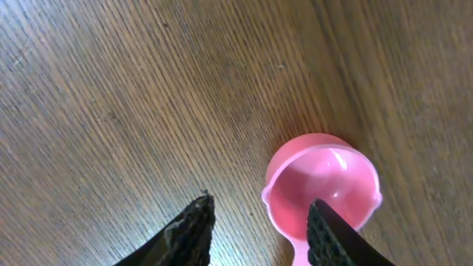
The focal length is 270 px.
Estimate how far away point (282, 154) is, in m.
0.11
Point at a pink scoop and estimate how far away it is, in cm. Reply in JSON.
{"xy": [319, 169], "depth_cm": 12.8}
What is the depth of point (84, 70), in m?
0.11
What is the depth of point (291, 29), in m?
0.11
